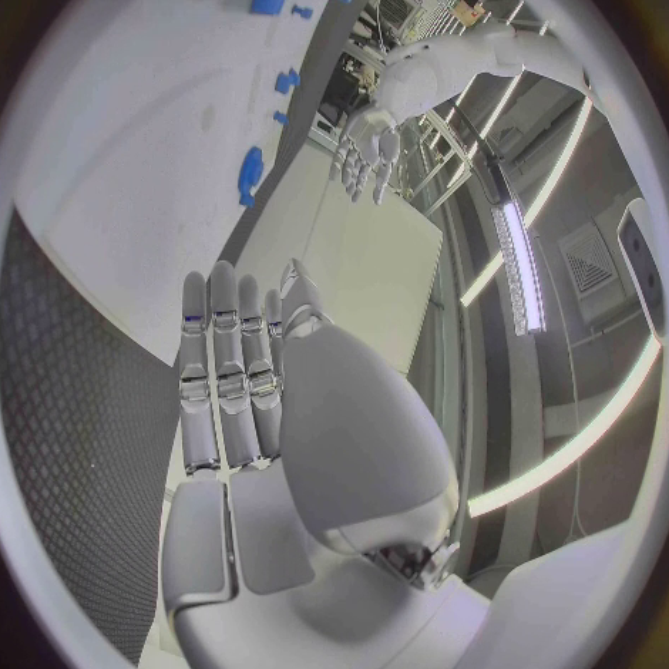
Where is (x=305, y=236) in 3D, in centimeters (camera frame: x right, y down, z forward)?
(-15.0, -40.5, 94.2)

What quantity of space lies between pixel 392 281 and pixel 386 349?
0.334m

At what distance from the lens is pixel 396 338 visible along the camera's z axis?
116.1 centimetres

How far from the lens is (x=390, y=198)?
1.096 metres

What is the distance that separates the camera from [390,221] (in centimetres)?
110.2

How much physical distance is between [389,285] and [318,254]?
0.451m

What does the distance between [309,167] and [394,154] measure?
0.861 metres

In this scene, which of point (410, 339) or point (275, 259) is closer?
point (275, 259)

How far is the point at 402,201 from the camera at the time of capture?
1124 millimetres

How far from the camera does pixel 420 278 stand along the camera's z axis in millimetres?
1200

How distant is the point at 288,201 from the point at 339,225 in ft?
0.974

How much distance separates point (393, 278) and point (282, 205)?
2.356 feet

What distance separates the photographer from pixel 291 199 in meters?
0.906

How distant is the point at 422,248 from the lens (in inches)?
47.05

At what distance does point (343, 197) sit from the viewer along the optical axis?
3.292 feet

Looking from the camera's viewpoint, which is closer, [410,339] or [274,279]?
[274,279]

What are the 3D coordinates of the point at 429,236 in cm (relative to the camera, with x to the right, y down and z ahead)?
(67.7, -55.6, 121.5)

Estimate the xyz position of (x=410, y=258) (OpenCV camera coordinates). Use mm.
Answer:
(497, -396, 1163)

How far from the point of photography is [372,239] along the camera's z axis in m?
1.066

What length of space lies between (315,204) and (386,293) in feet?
1.898
